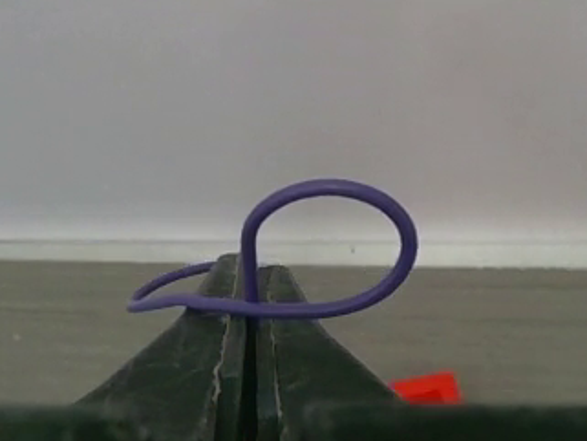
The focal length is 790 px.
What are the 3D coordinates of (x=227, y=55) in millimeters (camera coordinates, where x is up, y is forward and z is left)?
(100, 474, 40)

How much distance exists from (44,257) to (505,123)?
15.77 inches

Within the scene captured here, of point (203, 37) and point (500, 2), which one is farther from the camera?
point (203, 37)

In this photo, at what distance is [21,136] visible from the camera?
56.9 centimetres

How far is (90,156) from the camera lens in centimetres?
57.6

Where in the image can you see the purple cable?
(330, 185)

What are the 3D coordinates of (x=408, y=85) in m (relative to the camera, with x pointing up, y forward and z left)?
(0.081, 0.472, -0.068)

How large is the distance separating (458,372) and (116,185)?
0.285 metres

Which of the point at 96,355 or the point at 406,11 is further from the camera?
the point at 96,355

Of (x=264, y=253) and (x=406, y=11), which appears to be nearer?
(x=406, y=11)

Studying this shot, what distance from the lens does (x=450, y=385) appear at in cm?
47.1

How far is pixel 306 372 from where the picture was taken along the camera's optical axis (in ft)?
0.299

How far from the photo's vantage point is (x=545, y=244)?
22.53 inches

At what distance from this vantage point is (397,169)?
1.766 feet

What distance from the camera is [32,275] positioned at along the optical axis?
664 mm

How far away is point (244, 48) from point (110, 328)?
26.5cm

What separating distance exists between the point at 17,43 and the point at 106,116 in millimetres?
77

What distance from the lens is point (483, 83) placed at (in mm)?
462
